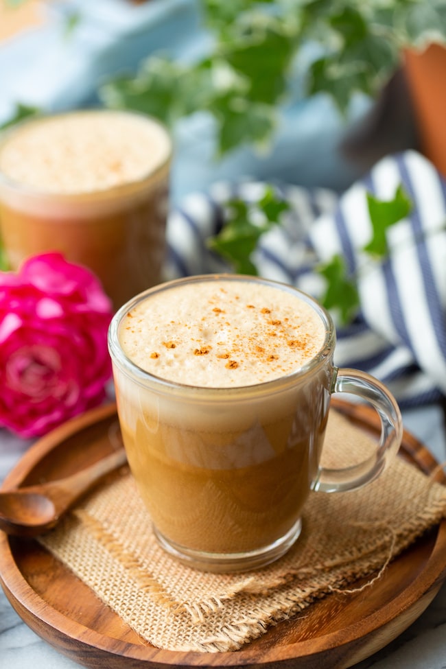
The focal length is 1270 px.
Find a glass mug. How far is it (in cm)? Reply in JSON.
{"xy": [236, 429], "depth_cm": 44.7}
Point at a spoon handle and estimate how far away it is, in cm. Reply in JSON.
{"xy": [78, 481], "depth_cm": 52.0}
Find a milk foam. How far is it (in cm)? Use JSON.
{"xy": [222, 334], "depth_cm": 46.6}
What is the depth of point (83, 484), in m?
0.519
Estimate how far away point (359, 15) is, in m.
0.665
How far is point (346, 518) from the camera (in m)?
0.508
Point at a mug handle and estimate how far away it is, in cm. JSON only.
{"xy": [386, 437], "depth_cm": 48.6}
